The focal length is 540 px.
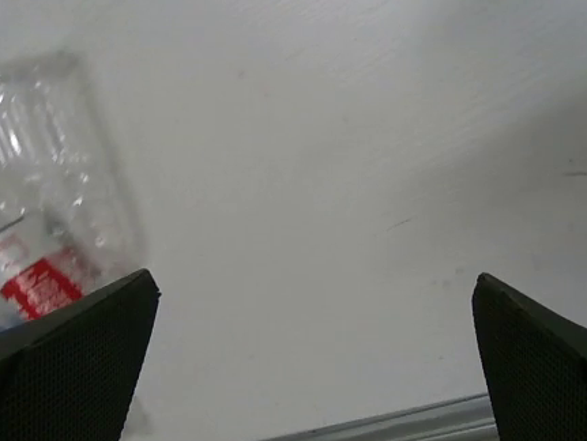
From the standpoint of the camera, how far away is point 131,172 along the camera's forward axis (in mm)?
436

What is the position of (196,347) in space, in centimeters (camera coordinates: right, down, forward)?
(-8.9, 11.9, 50.5)

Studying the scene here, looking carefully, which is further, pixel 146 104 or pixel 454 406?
pixel 454 406

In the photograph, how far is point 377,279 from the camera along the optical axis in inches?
15.67

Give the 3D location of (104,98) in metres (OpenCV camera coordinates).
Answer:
(-0.142, -0.092, 0.412)

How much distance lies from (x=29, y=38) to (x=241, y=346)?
300 mm

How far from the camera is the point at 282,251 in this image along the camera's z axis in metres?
0.418

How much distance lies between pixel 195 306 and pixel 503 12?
0.340m

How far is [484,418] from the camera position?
16.60 inches

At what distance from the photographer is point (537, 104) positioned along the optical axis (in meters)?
0.301

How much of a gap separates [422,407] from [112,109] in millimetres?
346

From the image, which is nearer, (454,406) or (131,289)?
(131,289)

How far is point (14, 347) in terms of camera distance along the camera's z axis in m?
0.094

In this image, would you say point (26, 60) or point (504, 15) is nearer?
point (504, 15)

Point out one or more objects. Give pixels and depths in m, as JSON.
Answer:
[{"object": "unlabelled bottle", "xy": [49, 157], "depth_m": 0.461}, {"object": "red-labelled bottle", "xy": [15, 259], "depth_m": 0.455}]

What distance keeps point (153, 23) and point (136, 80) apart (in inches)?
1.78

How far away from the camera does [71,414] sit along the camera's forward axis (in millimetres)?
107

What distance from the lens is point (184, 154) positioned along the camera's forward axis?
409 mm
